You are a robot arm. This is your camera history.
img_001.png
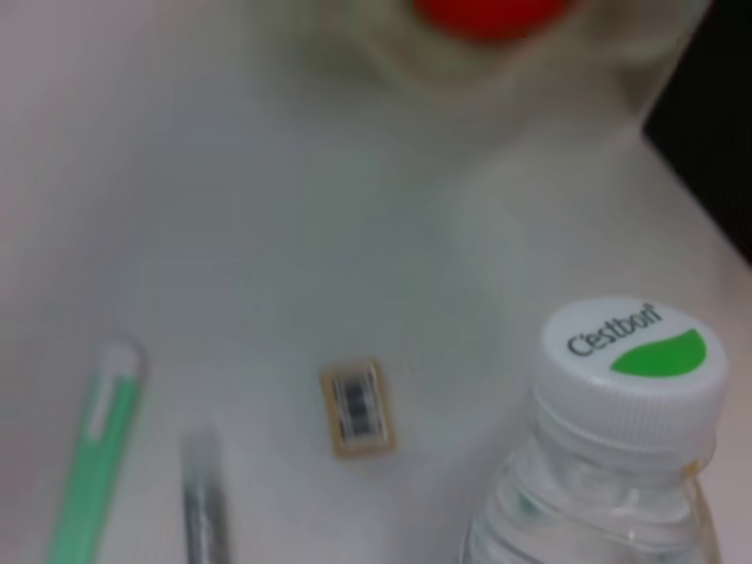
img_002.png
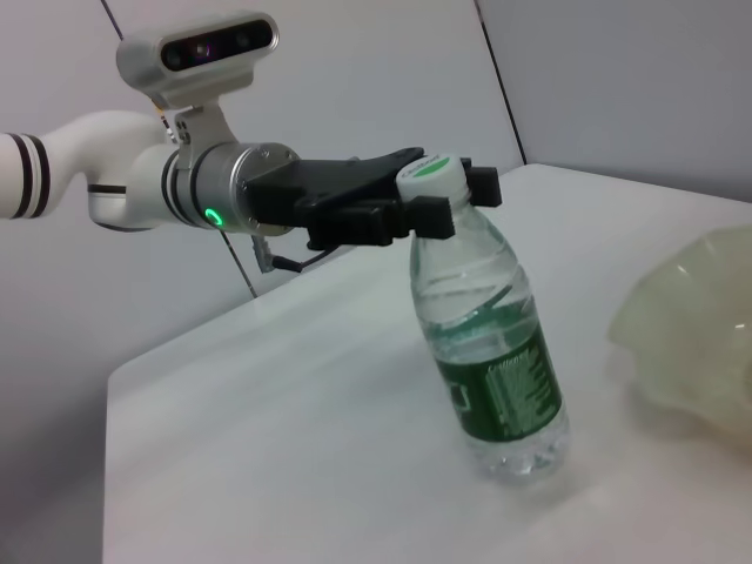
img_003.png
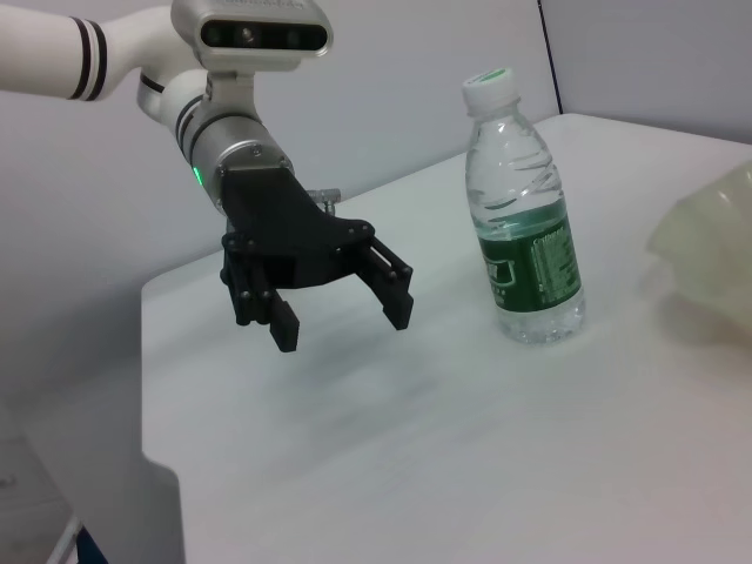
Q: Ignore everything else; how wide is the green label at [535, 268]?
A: That'd be about 5.6 cm.
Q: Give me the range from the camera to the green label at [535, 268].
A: The depth is 45.3 cm.
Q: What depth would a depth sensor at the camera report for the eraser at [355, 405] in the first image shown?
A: Close to 27.0 cm.
